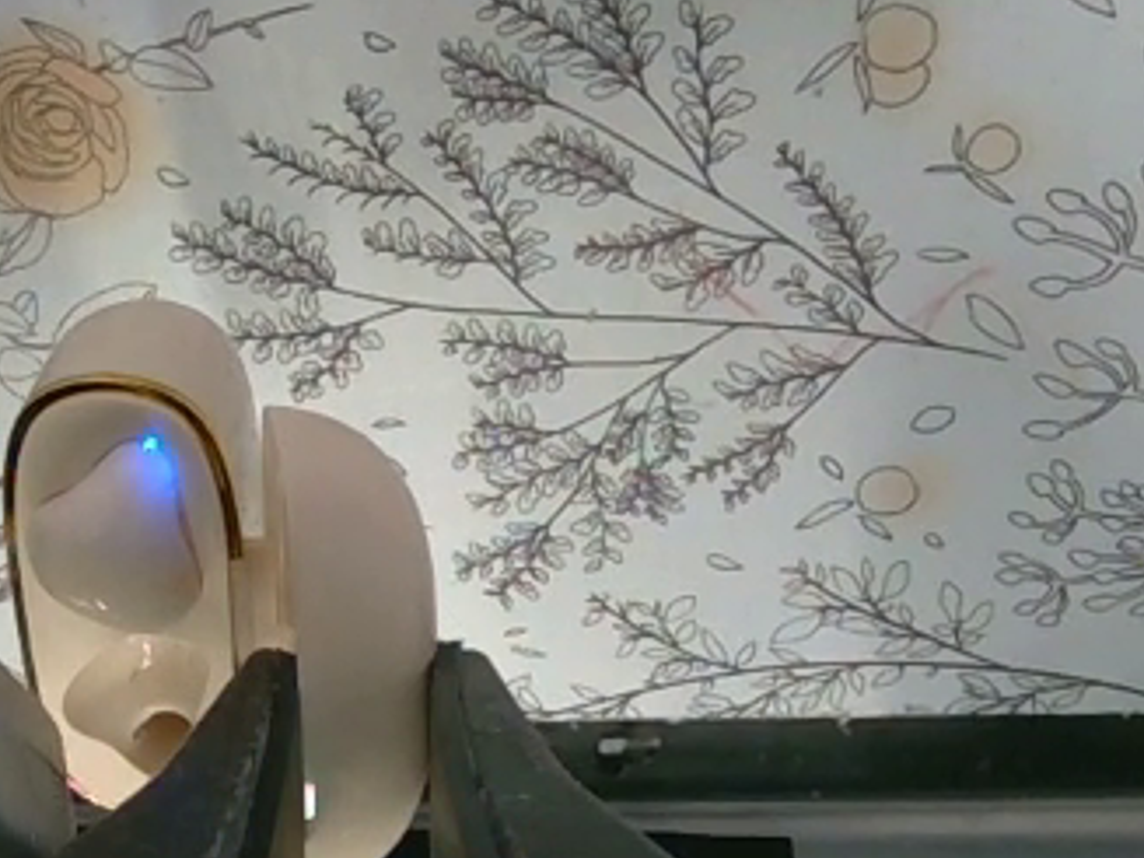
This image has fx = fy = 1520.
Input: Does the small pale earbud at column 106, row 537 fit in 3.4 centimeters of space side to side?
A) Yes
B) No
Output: A
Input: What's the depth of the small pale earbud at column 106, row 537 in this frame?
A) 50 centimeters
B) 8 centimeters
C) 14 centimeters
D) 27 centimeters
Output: C
